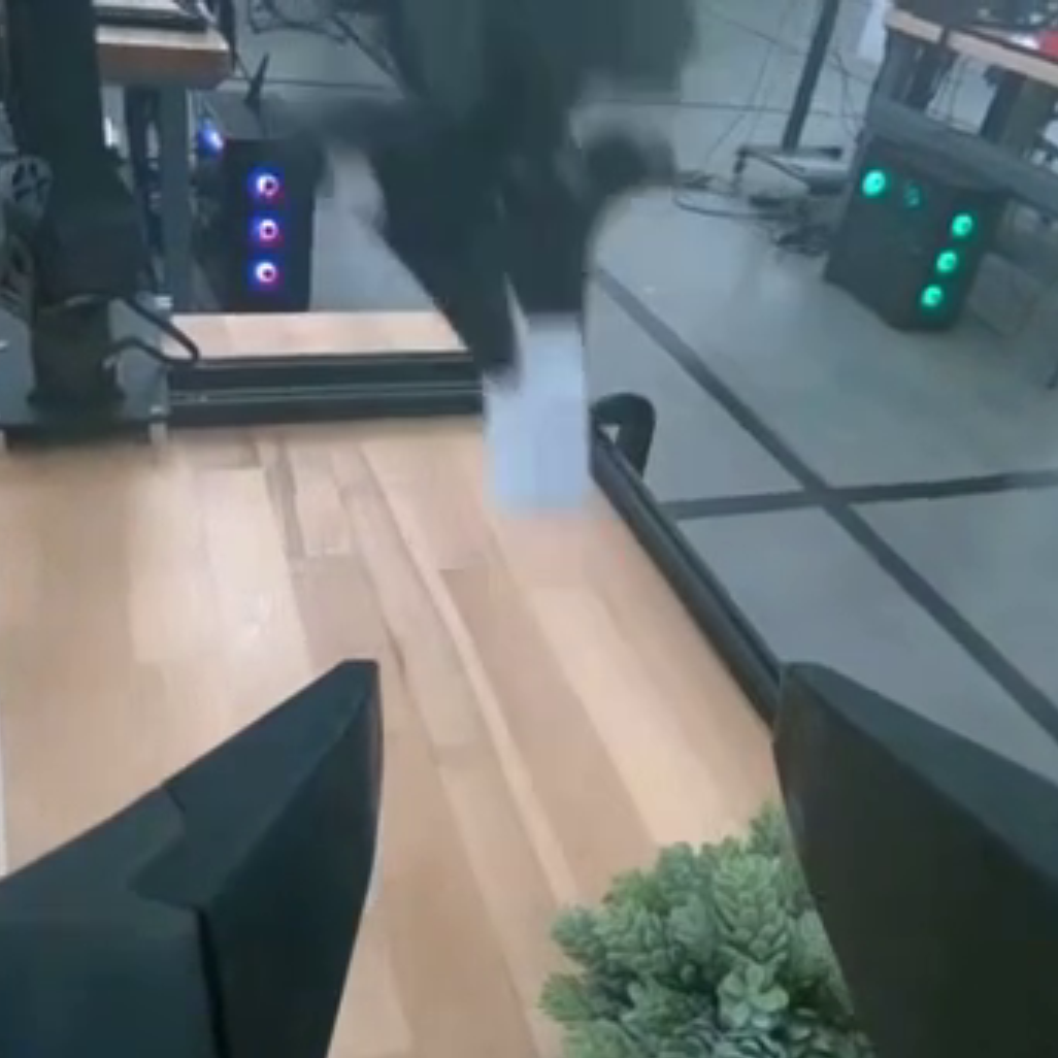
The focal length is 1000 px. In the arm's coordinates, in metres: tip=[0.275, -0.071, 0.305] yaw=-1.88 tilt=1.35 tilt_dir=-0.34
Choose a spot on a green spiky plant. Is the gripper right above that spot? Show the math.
Green spiky plant: at (700, 1006)
Where the gripper would land: below the image
Offset right in the image: about 0.085 m
Offset up in the image: about 0.100 m
Image right, in the arm's axes = (cos(yaw), sin(yaw)) = (cos(-1.88), sin(-1.88)) = (-0.304, -0.953)
Image up, in the arm's axes = (-sin(yaw), cos(yaw)) = (0.953, -0.304)
Move = offset right * image right + offset up * image up = 0.085 * (-0.304, -0.953) + 0.100 * (0.953, -0.304) = (0.069, -0.111) m
Target = tip + move = (0.275, -0.071) + (0.069, -0.111) = (0.344, -0.182) m
Distance to move = sqrt(0.069^2 + (-0.111)^2) = 0.131 m
Lined up (within 0.02 m)? 0.131 >= 0.02, so no
